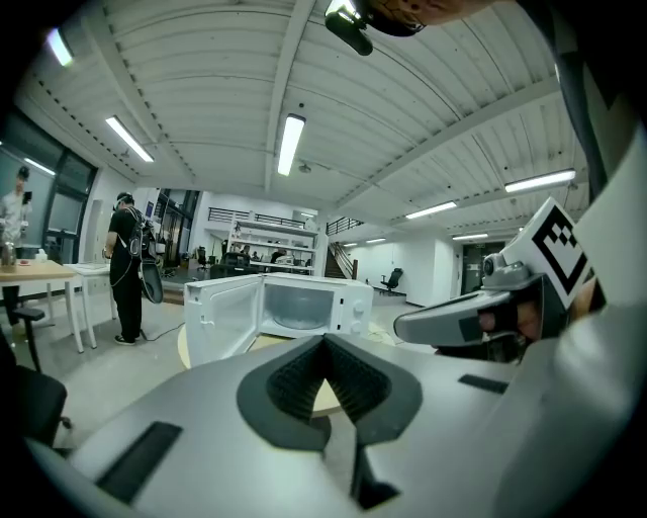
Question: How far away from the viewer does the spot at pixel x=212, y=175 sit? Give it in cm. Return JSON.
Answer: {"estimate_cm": 280.3}

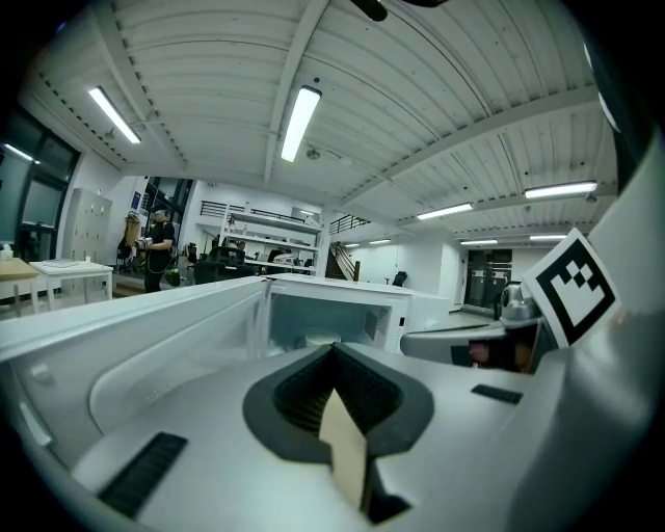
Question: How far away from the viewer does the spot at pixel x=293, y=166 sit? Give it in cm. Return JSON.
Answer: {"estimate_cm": 266.3}

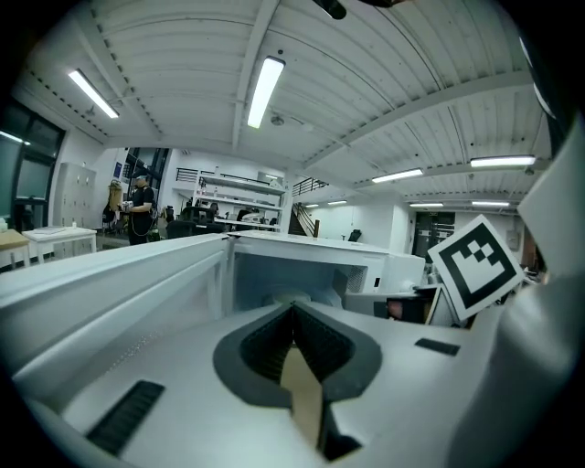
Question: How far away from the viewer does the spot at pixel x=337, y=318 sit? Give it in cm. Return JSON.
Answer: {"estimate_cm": 7.2}

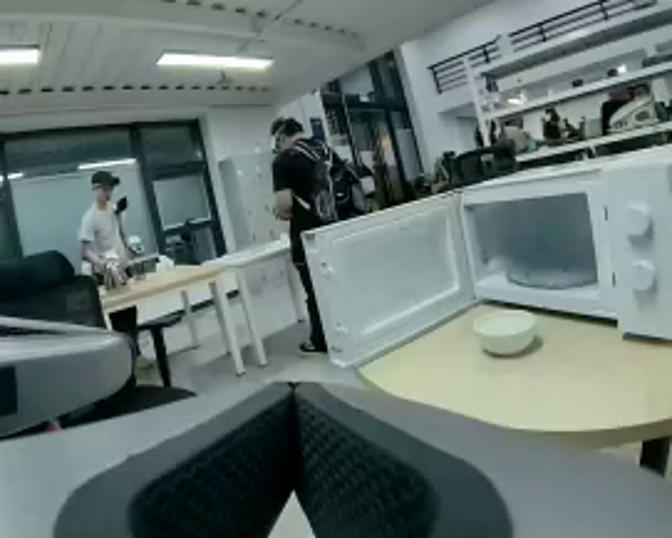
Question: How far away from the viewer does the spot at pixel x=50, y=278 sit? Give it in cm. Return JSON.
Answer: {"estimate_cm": 137.3}

